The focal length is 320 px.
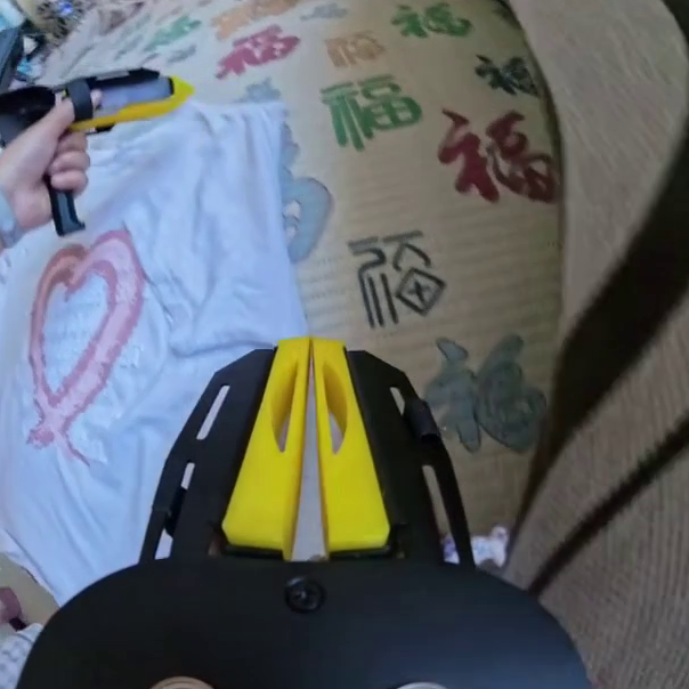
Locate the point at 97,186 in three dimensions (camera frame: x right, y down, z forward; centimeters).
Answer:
(-32.2, -21.3, 31.9)

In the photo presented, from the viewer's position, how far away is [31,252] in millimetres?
338

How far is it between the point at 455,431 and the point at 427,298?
9.2 centimetres

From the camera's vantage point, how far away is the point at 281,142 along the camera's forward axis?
0.269m

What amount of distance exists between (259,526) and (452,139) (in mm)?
306

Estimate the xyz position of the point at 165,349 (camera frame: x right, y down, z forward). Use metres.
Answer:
(-0.151, 0.004, 0.247)

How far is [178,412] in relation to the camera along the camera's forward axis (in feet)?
0.773

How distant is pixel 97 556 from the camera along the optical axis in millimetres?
227

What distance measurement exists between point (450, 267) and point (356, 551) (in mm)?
204

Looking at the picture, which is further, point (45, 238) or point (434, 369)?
point (45, 238)

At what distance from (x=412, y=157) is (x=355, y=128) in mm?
64

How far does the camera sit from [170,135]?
304mm

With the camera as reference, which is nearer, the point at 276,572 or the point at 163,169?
the point at 276,572

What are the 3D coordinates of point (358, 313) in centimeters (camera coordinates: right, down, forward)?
(1.0, -2.2, 22.7)

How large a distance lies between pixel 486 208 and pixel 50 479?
1.705ft

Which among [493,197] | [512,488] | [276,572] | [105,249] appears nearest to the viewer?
[276,572]

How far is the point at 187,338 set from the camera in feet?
0.806

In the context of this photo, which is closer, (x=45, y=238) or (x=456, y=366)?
(x=456, y=366)

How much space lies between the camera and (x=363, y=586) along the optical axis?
0.045 metres

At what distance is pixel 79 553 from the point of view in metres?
0.230

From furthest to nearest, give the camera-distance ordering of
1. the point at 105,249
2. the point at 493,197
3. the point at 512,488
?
the point at 105,249 > the point at 493,197 > the point at 512,488

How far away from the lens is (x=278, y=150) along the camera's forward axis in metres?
0.268

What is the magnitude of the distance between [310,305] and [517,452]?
177 millimetres
